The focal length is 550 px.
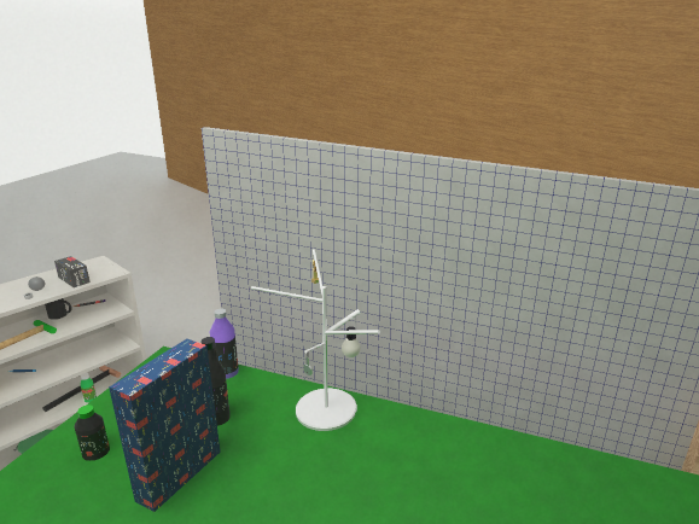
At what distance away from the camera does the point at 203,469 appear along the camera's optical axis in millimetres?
1265

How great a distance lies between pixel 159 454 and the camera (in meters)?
1.138

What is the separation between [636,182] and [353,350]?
821 millimetres

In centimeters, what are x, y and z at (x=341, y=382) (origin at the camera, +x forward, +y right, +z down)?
(191.0, -2.6, 41.7)

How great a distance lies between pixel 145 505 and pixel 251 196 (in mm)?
915

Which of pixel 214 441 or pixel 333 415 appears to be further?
pixel 333 415

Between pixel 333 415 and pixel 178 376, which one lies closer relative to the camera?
pixel 178 376

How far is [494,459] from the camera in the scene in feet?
4.132

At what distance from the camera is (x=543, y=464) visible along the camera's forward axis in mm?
1240

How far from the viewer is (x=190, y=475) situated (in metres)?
1.233

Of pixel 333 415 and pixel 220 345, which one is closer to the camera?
pixel 333 415

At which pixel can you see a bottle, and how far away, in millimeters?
(91, 434), 1270 millimeters

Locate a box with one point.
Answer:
(167, 421)

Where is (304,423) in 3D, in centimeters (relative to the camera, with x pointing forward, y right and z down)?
(137.3, -10.8, 39.9)

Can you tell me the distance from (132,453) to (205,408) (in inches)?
6.54

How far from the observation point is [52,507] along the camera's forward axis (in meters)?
1.185

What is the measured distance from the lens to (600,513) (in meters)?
1.110

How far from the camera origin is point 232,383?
1.543 meters

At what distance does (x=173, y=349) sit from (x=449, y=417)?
0.696m
